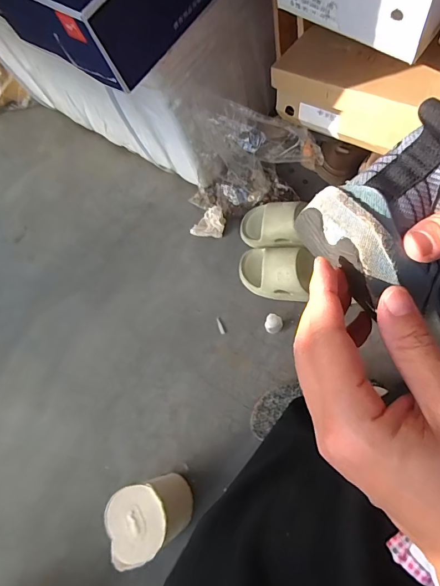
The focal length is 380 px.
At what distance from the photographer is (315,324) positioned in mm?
172

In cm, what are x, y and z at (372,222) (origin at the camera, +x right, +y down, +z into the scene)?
(7.8, -3.6, 18.2)

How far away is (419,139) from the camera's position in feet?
0.644

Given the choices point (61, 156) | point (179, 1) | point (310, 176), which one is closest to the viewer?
point (179, 1)

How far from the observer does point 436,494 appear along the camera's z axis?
139 millimetres

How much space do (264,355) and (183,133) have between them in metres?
0.435

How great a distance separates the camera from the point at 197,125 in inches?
25.30

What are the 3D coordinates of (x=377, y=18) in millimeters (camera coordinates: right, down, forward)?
(181, -317, 390)

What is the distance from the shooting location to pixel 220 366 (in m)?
0.741

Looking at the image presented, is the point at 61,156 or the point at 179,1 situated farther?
the point at 61,156

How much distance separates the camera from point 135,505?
57.3 centimetres

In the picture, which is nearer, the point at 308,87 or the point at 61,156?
the point at 308,87

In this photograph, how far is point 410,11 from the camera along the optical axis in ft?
1.176

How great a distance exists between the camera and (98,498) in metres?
0.720

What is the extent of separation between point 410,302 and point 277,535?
0.229 metres

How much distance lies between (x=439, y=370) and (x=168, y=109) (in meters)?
0.620

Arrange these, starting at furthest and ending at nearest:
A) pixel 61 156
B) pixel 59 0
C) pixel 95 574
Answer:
pixel 61 156 → pixel 95 574 → pixel 59 0

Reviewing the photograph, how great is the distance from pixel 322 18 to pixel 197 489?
736 millimetres

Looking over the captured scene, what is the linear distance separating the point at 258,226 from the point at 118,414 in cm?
44.4

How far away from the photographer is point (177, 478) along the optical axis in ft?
2.269

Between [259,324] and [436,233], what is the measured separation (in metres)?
0.573

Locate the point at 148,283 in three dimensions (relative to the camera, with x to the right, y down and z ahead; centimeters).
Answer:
(-13.9, -2.7, 82.2)

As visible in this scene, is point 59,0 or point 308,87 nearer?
point 59,0
